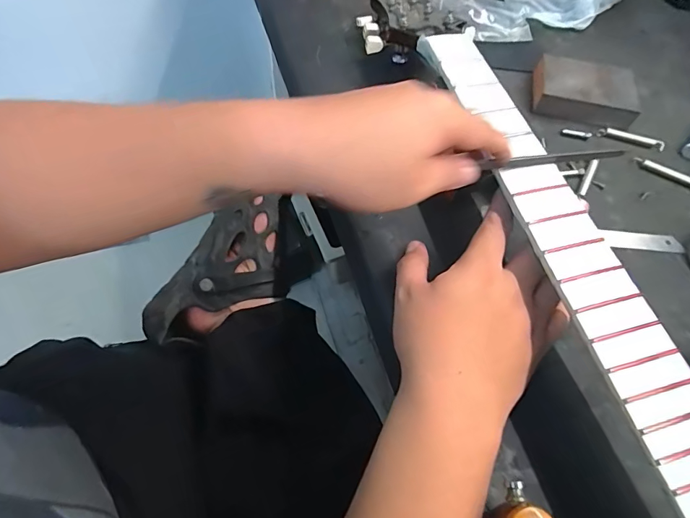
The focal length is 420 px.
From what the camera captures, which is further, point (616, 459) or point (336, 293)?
point (336, 293)

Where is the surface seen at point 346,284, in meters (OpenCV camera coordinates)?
(0.004, 0.071, 1.157)

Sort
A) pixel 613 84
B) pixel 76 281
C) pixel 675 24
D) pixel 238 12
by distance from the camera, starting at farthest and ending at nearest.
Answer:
pixel 76 281, pixel 238 12, pixel 675 24, pixel 613 84

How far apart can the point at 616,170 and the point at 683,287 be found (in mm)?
131

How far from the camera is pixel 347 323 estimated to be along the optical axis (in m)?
1.106

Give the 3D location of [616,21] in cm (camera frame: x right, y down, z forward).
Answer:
(35.5, -31.0, 54.7)

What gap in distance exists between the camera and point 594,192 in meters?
0.406

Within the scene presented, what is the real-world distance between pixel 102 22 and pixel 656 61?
133.3 centimetres

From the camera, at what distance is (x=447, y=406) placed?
0.254 meters

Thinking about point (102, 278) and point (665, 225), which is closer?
point (665, 225)

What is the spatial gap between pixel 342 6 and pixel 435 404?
0.500 m

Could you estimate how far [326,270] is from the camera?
3.895 feet

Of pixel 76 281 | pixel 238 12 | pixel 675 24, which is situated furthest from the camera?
pixel 76 281

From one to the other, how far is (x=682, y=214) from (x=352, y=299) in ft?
2.656

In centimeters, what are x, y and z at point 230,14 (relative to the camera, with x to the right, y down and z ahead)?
(-24.3, -51.7, 88.6)

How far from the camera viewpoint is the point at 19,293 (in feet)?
3.308

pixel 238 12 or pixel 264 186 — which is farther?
pixel 238 12

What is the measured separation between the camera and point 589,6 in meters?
0.508

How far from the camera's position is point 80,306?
105.2 cm

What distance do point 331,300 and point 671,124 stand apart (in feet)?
2.746

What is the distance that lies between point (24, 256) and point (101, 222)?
0.059 metres

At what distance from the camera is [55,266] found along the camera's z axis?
103.7cm

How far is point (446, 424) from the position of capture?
0.820 ft
